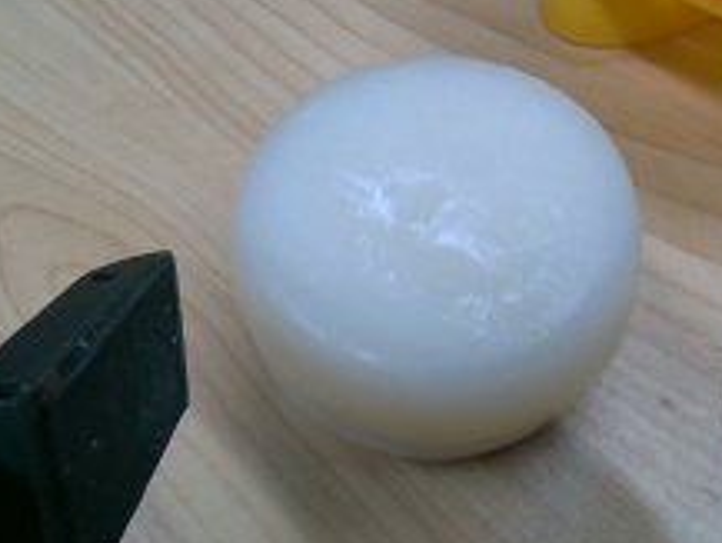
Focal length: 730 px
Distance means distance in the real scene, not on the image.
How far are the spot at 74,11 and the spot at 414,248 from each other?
Best guess: 13.9 cm.

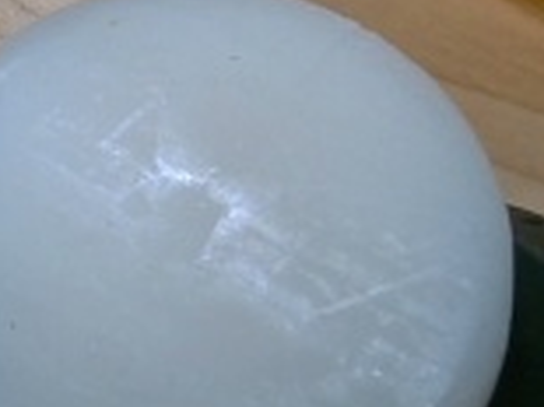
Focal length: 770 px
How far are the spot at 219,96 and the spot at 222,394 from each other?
Best guess: 2.9 cm.

